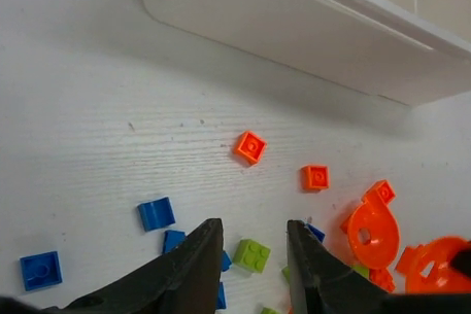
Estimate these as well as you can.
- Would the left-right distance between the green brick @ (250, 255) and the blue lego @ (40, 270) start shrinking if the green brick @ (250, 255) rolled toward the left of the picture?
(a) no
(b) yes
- (b)
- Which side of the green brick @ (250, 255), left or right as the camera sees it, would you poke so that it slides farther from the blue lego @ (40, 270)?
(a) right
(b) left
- (b)
